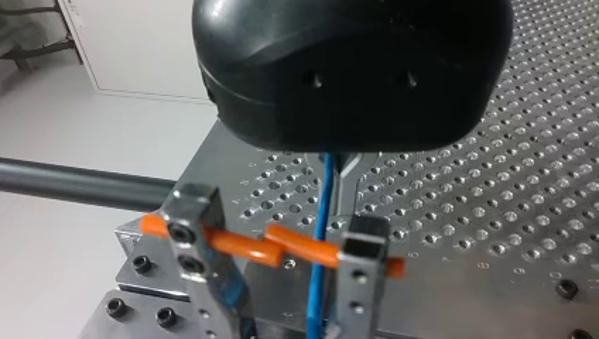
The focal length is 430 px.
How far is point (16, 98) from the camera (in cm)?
172.5
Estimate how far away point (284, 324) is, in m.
0.226
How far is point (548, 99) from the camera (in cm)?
38.7
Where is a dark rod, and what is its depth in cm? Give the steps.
Pixel: (86, 187)
Endpoints: (83, 202), (87, 170)
Size in the image = sqrt((87 - 83)^2 + (202 - 170)^2) = 32 px
Real size ≈ 2.8 cm
Distance from the camera = focal length * real size / size in the image = 430 * 2.8 / 32 = 37.6 cm
